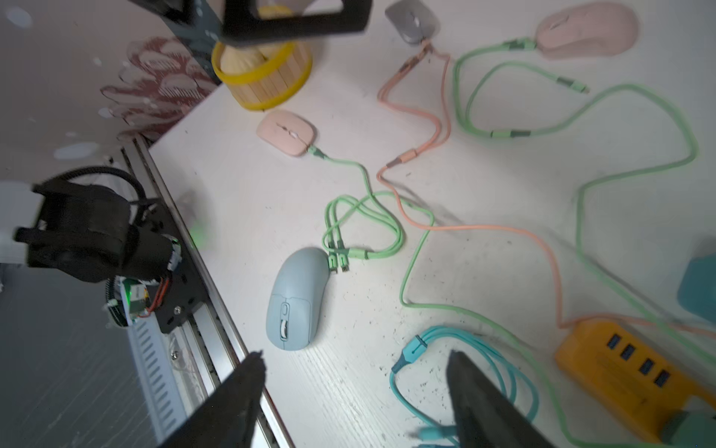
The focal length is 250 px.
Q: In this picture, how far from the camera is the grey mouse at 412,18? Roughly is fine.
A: 408 millimetres
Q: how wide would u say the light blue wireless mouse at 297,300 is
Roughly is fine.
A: 57 millimetres
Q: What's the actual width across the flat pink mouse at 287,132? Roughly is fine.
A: 58 millimetres
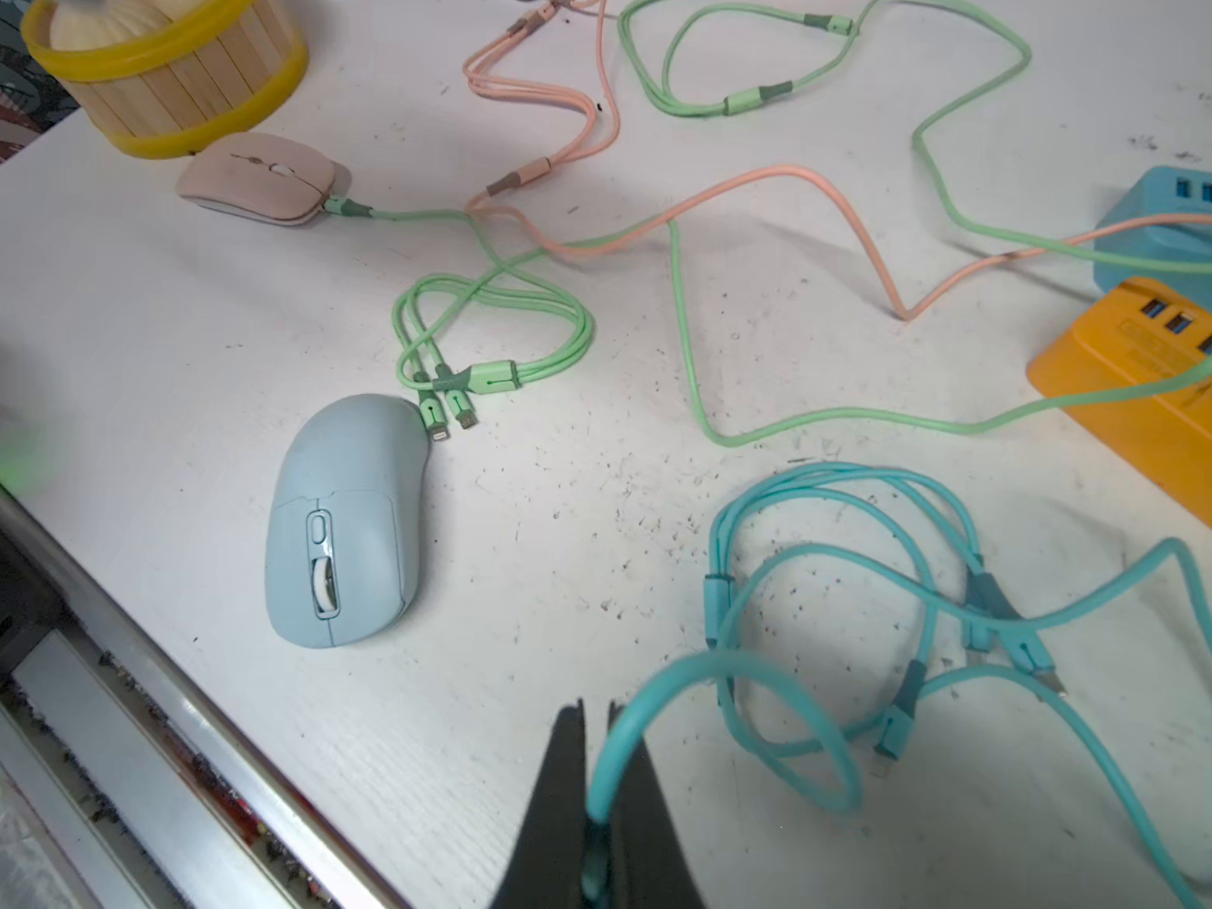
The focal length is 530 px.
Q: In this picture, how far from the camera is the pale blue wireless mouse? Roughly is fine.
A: 207 millimetres
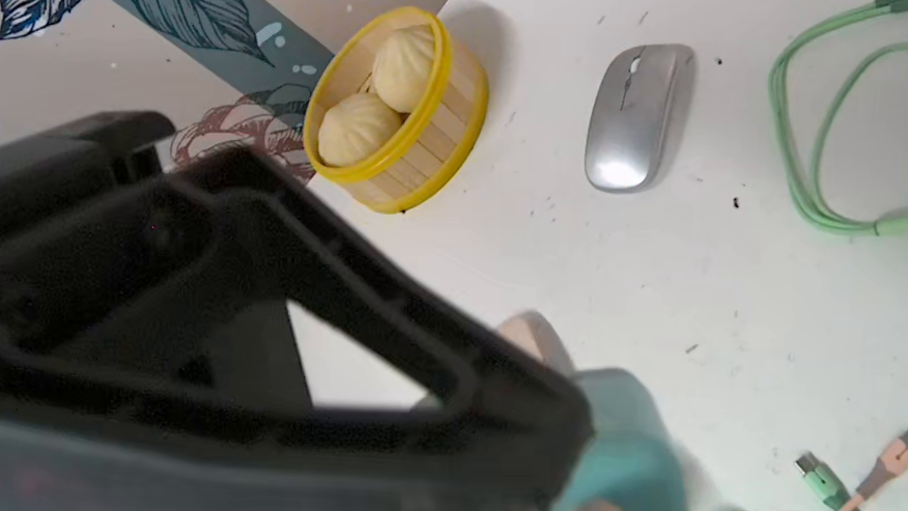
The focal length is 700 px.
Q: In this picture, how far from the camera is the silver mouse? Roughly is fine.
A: 485 millimetres
